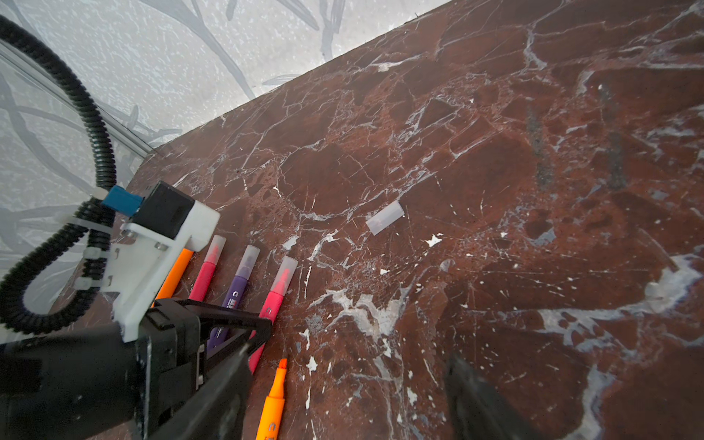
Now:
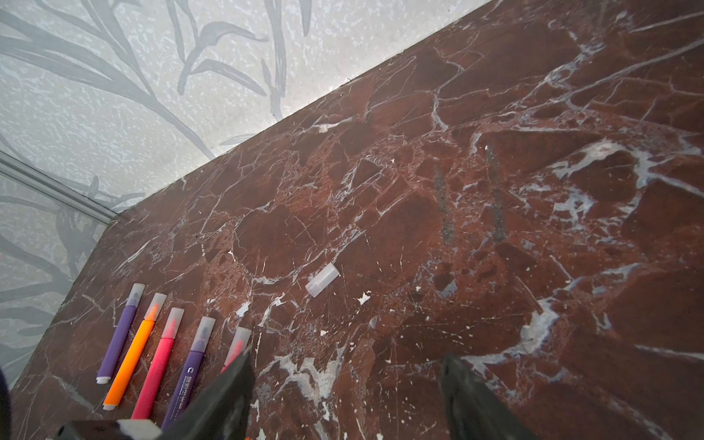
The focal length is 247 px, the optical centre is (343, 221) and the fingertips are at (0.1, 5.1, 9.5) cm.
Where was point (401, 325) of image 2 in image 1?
[481, 270]
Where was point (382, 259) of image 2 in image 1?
[458, 202]
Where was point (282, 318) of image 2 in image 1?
[334, 254]
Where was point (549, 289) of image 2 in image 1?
[688, 245]
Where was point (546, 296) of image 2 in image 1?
[683, 252]
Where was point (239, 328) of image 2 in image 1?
[286, 259]
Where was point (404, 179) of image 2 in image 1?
[486, 120]
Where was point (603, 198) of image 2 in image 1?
out of view
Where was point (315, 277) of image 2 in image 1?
[374, 216]
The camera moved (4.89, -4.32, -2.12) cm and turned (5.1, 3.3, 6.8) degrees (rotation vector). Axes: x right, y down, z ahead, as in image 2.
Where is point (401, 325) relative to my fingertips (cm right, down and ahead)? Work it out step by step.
Match in image 1: (481, 270)
Lens distortion: small
Corrected for the turn = (481, 270) rotated by (-5.1, -3.3, -6.8) degrees = (471, 276)
Parallax in x = 471 - 401 = 70 px
Pixels from centre = 471 - 343 = 128 px
Depth = (focal length × move right - pixels from centre × move ahead) / parallax = (247 × 4.89 - 128 × (-2.12)) / 70 = (1207.83 - (-271.36)) / 70 = 1479.19 / 70 = 21.1 cm
Right of the camera ≈ 4.9 cm
Down from the camera ≈ 8.2 cm
From the fingertips = (right, down, depth) - fingertips = (4.9, 8.2, 21.1) - (0.1, 5.1, 9.5) = (4.8, 3.1, 11.6) cm
If I closed now, would that point be between the fingertips? no
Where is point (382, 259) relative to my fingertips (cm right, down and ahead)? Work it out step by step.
Match in image 1: (458, 202)
Lens distortion: small
Corrected for the turn = (458, 202) rotated by (-5.1, -3.3, -6.8) degrees = (439, 212)
Parallax in x = 439 - 382 = 57 px
Pixels from centre = 439 - 343 = 96 px
Depth = (focal length × move right - pixels from centre × move ahead) / parallax = (247 × 4.89 - 96 × (-2.12)) / 57 = (1207.83 - (-203.52)) / 57 = 1411.35 / 57 = 24.8 cm
Right of the camera ≈ 3.9 cm
Down from the camera ≈ 3.5 cm
From the fingertips = (right, down, depth) - fingertips = (3.9, 3.5, 24.8) - (0.1, 5.1, 9.5) = (3.8, -1.6, 15.3) cm
If I closed now, would that point be between the fingertips? no
